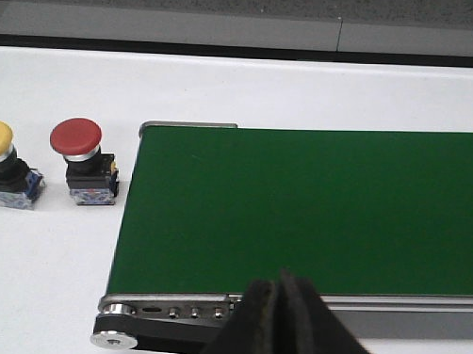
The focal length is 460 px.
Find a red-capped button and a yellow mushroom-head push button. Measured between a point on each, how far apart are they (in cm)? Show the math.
Red-capped button: pixel (74, 136), depth ~ 36.0 cm
Yellow mushroom-head push button: pixel (14, 185), depth ~ 38.4 cm
Difference across the image ~ 7.0 cm
Depth difference = 38.4 - 36.0 = 2.4 cm
Distance = sqrt(difference across the image**2 + depth difference**2) = sqrt(7.0**2 + 2.4**2) = 7.4 cm
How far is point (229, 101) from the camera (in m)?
0.50
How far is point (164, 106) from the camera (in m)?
0.49
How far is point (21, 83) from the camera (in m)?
0.50
